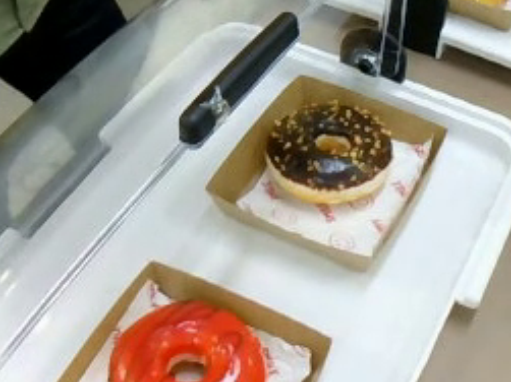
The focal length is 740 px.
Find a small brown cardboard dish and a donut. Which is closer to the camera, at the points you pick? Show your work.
Small brown cardboard dish: at (241, 169), depth ~ 52.3 cm
Donut: at (188, 332), depth ~ 41.6 cm
Depths: 41.6 < 52.3
Closer: donut
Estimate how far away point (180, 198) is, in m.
0.531
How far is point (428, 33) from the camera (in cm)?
64.8
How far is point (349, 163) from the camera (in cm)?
52.9
